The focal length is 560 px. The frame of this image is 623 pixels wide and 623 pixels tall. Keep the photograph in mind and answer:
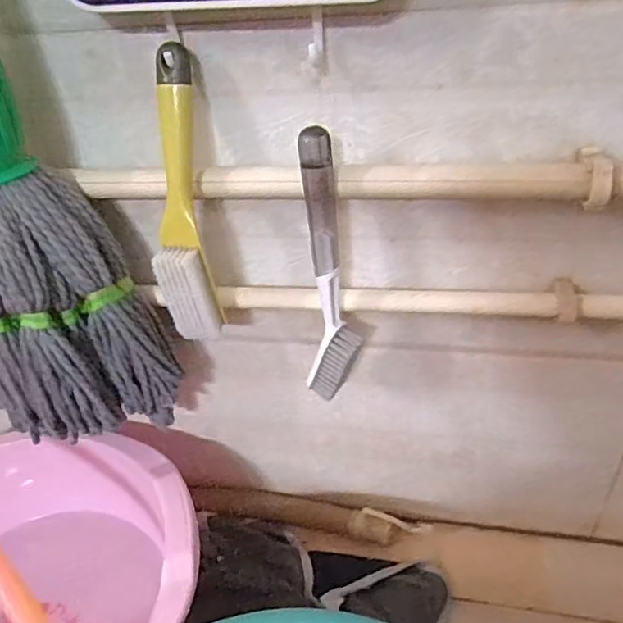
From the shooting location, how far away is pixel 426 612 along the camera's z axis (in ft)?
2.091

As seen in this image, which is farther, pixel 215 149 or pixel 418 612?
pixel 418 612

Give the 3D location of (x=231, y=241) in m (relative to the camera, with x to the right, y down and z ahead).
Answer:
(-0.074, -0.065, 0.517)

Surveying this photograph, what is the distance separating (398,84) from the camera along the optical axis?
0.401 meters

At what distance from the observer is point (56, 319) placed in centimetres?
46.8

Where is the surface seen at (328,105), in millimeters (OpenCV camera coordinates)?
(13, -156, 422)

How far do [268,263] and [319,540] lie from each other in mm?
394

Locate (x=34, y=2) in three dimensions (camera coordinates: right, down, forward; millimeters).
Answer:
(-209, -234, 423)

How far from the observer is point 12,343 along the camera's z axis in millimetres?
466

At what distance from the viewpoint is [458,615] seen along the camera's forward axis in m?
0.626

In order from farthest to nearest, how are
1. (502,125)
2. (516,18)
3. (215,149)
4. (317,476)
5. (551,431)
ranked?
(317,476) > (551,431) > (215,149) > (502,125) > (516,18)

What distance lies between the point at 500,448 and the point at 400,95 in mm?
412

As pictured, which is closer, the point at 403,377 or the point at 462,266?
the point at 462,266

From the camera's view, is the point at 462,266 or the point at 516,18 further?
the point at 462,266

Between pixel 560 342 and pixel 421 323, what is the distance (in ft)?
0.426

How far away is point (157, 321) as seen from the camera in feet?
1.728

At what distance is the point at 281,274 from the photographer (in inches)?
20.57

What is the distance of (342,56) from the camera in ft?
1.303

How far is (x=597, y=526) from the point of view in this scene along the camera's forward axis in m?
0.665

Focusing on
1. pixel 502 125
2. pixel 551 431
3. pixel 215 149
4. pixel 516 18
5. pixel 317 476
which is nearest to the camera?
pixel 516 18

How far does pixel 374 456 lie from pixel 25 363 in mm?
396

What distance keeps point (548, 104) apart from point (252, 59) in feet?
0.702

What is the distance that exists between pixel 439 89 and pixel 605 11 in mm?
110
